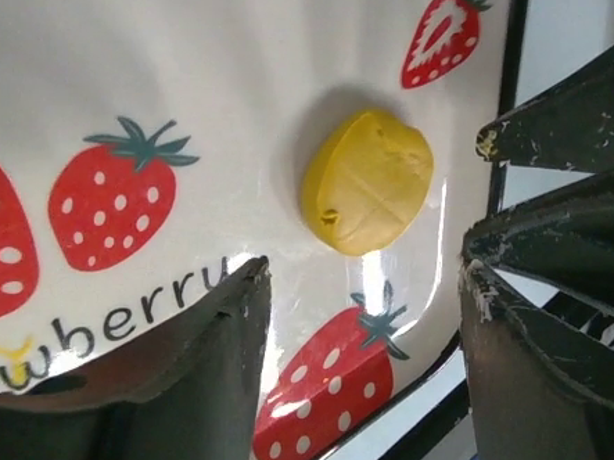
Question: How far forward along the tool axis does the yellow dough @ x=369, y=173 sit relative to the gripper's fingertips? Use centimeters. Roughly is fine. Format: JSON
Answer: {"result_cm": 5}

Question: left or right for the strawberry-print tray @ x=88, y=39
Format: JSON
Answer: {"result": "left"}

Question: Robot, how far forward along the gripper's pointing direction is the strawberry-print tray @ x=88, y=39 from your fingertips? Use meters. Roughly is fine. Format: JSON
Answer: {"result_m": 0.03}

